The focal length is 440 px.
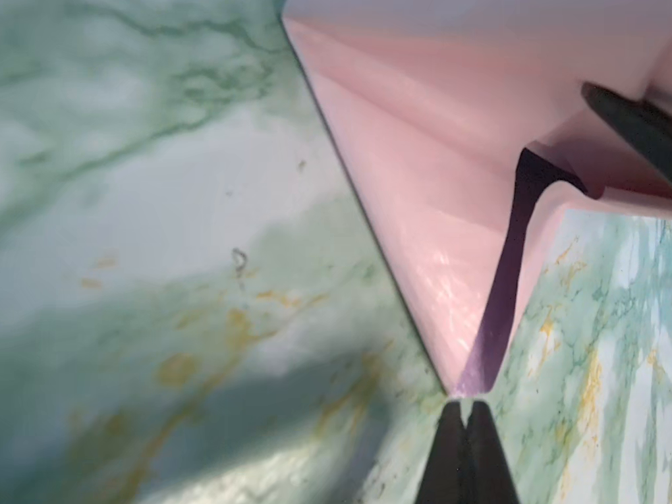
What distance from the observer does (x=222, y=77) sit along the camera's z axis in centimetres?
8.3

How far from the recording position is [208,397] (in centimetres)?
8.4

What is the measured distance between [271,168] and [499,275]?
6.8cm

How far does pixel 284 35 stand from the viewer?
3.50 inches

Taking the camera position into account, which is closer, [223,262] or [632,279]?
[223,262]

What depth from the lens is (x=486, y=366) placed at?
123 millimetres

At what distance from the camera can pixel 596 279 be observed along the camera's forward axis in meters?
0.190

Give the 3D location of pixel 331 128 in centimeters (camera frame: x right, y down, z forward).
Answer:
(0.0, -2.5, 9.5)

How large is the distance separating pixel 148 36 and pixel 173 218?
0.027 meters

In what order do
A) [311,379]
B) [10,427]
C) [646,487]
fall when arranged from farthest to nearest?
[646,487] > [311,379] > [10,427]

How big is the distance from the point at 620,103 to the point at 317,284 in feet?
0.222

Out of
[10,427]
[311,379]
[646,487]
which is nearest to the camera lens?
[10,427]

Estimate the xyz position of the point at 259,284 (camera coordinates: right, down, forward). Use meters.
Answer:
(-0.012, 0.005, 0.088)

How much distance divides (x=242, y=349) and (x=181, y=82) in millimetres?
43

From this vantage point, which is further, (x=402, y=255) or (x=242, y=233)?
(x=402, y=255)

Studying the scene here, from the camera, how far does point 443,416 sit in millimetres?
90

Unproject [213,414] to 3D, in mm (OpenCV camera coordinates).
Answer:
(-18, 23, 84)

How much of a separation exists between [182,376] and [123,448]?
10 millimetres

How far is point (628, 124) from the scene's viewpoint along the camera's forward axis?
7.0cm

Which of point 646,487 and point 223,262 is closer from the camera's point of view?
point 223,262

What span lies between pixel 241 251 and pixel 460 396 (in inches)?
2.80

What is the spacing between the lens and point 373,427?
0.344 ft

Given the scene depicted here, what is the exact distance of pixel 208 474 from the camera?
0.084 meters
